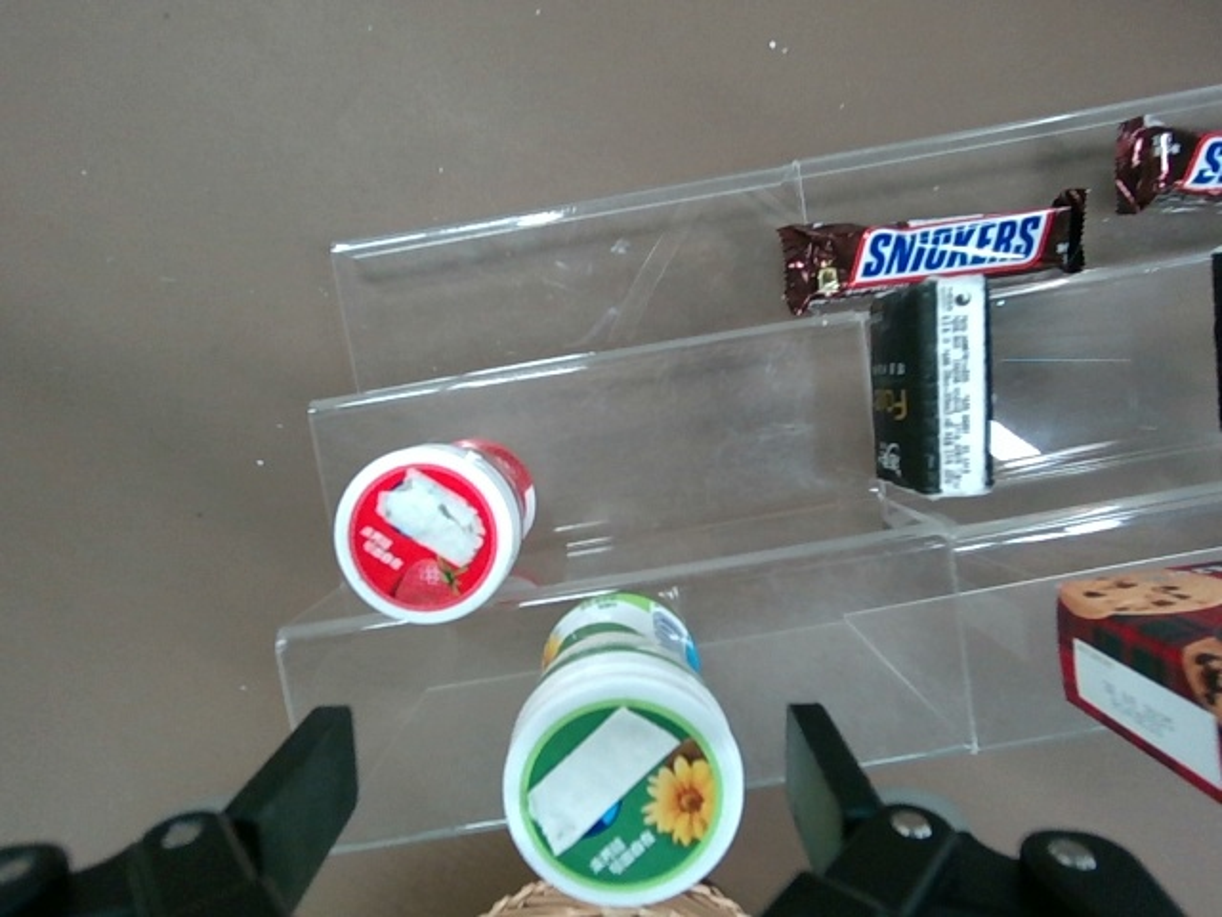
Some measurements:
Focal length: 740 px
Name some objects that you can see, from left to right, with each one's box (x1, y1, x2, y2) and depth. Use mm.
clear acrylic display stand: [277, 88, 1222, 848]; 316 mm
red white round container: [334, 439, 537, 623]; 222 mm
green white plastic container: [502, 592, 745, 907]; 162 mm
Snickers candy bar: [777, 189, 1086, 315]; 349 mm
black small box: [871, 275, 993, 497]; 249 mm
red cookie box: [1058, 562, 1222, 800]; 204 mm
Snickers candy bar: [1115, 117, 1222, 214]; 350 mm

